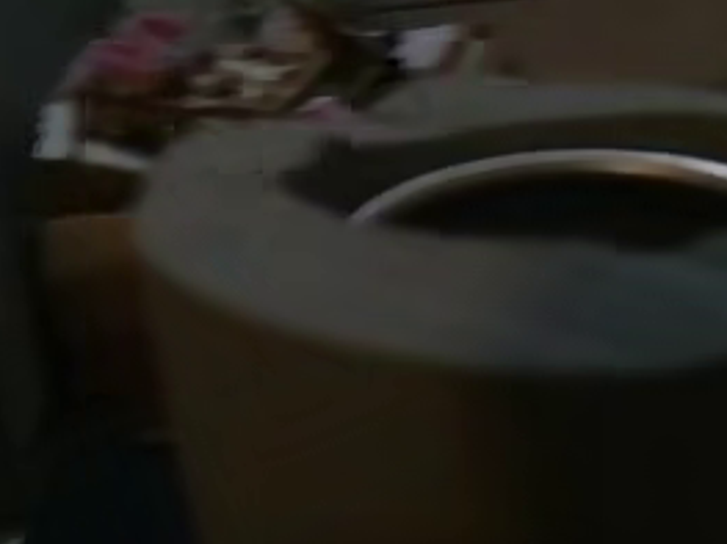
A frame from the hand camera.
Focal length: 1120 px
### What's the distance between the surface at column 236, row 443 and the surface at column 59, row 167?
About 1373 millimetres.

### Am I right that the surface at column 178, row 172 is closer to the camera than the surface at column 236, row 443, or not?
No.

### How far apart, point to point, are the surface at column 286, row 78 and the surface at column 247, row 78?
About 53 millimetres.

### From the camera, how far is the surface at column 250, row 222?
About 78 millimetres.

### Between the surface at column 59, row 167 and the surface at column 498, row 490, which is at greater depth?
The surface at column 59, row 167.

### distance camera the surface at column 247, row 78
About 1476 millimetres.

